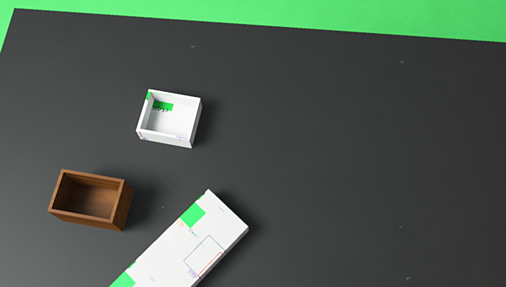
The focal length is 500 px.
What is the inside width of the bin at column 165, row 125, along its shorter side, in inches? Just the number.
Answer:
2.4
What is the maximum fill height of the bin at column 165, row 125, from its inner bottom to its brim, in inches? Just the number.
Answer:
1.0
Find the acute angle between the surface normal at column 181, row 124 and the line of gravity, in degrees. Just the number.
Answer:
0
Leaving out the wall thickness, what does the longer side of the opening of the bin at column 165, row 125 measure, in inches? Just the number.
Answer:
2.8
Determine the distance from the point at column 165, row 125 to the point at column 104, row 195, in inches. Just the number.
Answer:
5.3
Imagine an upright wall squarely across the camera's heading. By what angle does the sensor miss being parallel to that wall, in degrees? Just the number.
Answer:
68
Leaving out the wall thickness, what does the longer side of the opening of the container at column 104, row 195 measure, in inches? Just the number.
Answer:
3.1
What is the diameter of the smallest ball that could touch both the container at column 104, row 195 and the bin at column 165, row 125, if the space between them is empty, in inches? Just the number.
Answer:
3.2
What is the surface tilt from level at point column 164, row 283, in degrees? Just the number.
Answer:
0
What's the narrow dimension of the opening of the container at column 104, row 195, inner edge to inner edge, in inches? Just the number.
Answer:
2.0
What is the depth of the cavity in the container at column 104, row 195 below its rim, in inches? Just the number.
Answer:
2.0
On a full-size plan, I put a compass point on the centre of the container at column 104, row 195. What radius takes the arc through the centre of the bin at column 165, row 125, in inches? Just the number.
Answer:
6.3
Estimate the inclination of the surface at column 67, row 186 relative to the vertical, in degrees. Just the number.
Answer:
0
